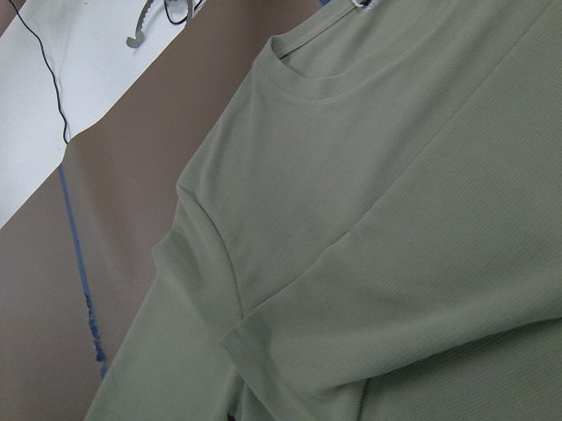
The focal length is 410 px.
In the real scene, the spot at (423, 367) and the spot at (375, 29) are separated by 26.1 centimetres, point to point.
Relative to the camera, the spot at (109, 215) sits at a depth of 47.8 centimetres.
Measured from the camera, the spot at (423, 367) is 26.5 centimetres away.
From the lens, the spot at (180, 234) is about 40.9 centimetres away.
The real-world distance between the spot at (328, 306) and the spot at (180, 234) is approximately 17.8 centimetres.
